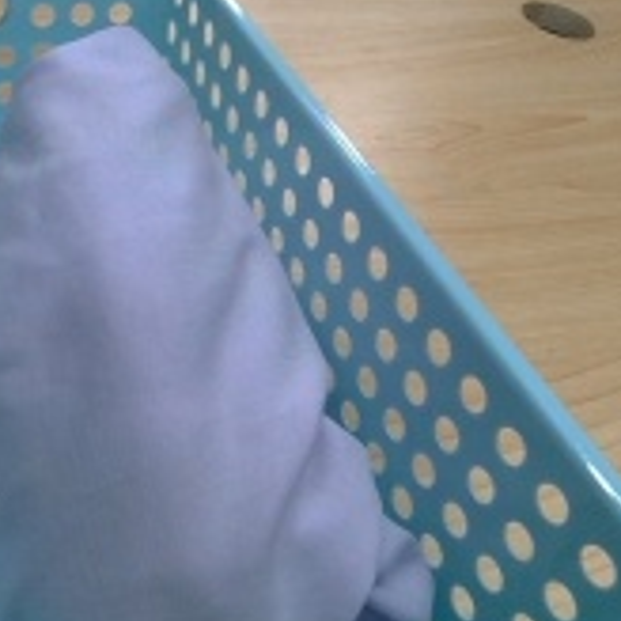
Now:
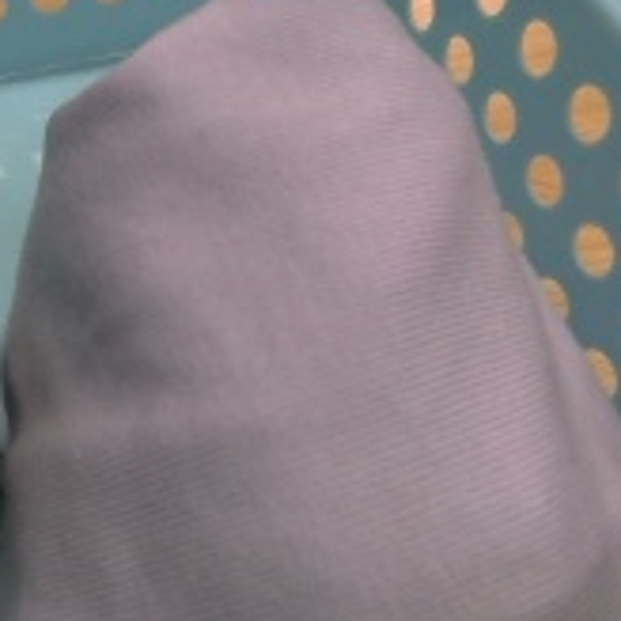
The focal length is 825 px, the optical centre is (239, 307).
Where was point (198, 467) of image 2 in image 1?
[59, 179]
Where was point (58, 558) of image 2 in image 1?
[4, 225]
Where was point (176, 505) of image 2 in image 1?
[50, 193]
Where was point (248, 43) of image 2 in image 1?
[90, 52]
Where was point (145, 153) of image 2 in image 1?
[48, 84]
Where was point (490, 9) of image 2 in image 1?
[242, 90]
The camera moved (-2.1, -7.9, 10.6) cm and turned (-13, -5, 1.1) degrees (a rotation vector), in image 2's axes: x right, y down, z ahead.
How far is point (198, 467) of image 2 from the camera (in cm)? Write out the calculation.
Match in image 1: (59, 179)
Lens distortion: small
With the camera's turn undone = (59, 179) rotated by (13, 5, -1.1) degrees = (120, -17)
Parallax in y = -17 - 467 = -484 px
Pixels from centre = -17 - 307 = -324 px
Depth = (focal length × move down - pixels from centre × move ahead) / parallax = (825 × (-7.9) - (-324) × 10.6) / (-484) = (-6517.5 - (-3434.4)) / (-484) = -3083.1 / (-484) = 6.4 cm
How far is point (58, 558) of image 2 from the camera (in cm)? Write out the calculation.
Match in image 1: (4, 225)
Lens distortion: small
With the camera's turn undone = (4, 225) rotated by (13, 5, -1.1) degrees = (68, 36)
Parallax in y = 36 - 558 = -522 px
Pixels from centre = 36 - 307 = -271 px
Depth = (focal length × move down - pixels from centre × move ahead) / parallax = (825 × (-7.9) - (-271) × 10.6) / (-522) = (-6517.5 - (-2872.6)) / (-522) = -3644.9 / (-522) = 7.0 cm
